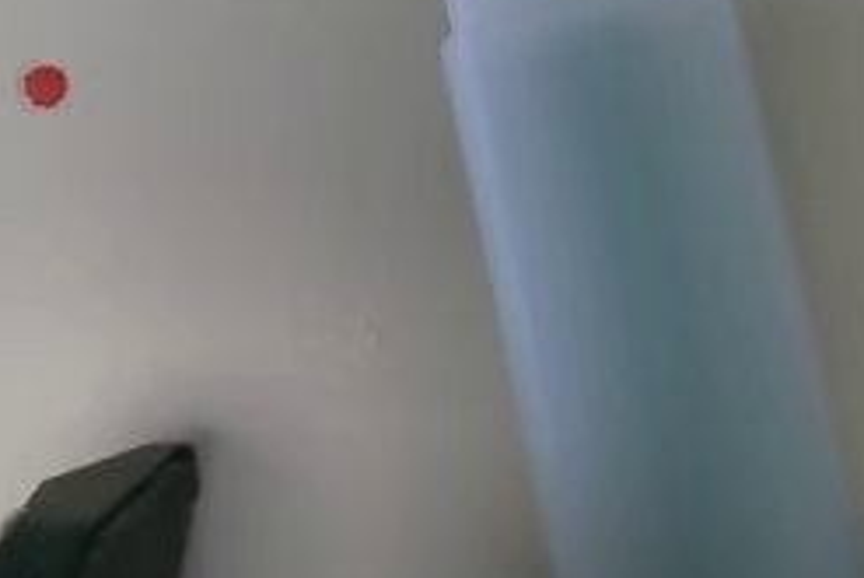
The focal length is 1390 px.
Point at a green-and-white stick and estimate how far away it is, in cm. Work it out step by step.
Location: (687, 488)
Opposite edges: (547, 537), (840, 466)
Size in pixels = √((840 − 547)² + (537 − 466)²) = 301 px
True size ≈ 2.5 cm
Distance from the camera = focal length × true size ÷ size in pixels = 1390 × 2.5 ÷ 301 = 11.5 cm
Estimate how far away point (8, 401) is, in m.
0.122
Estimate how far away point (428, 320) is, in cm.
11.9
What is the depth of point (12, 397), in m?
0.122
